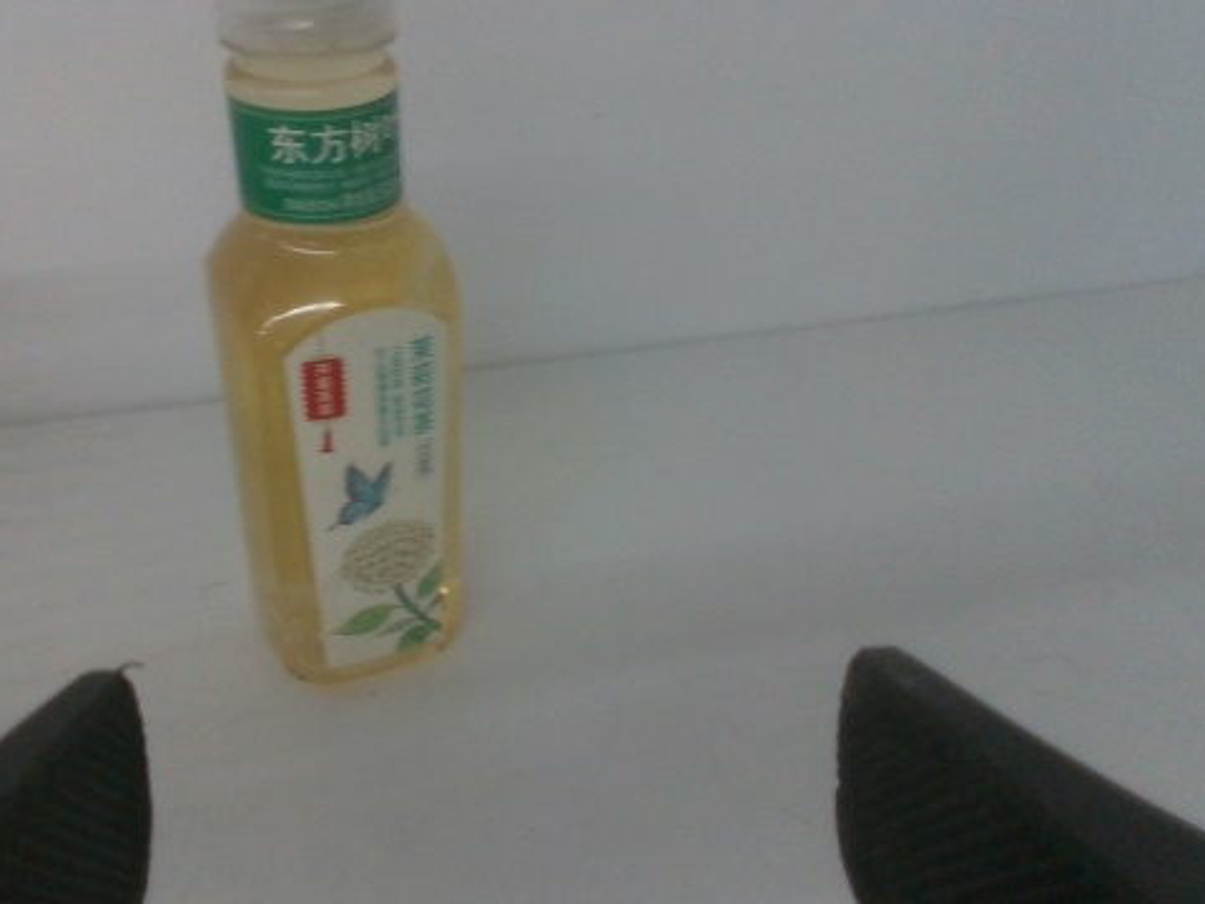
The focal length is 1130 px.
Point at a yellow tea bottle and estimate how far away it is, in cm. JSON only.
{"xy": [335, 290], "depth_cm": 27.4}
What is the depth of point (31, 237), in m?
0.429
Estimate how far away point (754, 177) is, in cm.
47.1
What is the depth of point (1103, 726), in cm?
33.5
